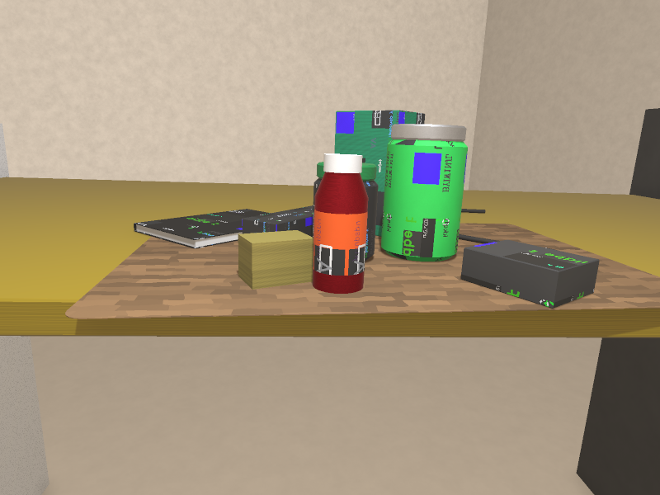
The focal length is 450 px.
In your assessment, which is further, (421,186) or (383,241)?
(383,241)

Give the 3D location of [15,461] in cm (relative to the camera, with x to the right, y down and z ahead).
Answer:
(-81.0, 55.1, 116.2)

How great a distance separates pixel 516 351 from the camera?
229.2 cm

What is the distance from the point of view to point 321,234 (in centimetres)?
35.1

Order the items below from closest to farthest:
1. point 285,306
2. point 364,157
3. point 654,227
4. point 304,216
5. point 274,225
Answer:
point 285,306 → point 274,225 → point 304,216 → point 364,157 → point 654,227

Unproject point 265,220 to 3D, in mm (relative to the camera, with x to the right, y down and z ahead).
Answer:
(-63, -26, 442)

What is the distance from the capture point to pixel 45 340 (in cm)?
222.5

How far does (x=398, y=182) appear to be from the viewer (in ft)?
1.477

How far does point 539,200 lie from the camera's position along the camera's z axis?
102.8 cm

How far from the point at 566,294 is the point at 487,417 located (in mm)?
1569

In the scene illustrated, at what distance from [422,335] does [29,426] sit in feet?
4.293

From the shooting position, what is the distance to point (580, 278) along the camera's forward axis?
0.357 meters

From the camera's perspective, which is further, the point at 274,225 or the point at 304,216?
the point at 304,216

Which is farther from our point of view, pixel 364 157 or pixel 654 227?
pixel 654 227

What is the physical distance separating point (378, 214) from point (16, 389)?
112.6 cm

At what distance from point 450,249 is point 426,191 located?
0.219ft

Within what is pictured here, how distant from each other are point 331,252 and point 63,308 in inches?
7.82

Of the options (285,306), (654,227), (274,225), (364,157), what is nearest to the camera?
(285,306)

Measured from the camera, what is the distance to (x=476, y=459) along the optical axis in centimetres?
149.6

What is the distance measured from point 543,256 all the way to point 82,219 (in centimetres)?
56.9

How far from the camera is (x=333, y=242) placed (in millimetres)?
346

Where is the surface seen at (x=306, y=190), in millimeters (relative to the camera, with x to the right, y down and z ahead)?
(-54, -130, 1041)

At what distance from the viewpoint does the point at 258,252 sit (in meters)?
0.354
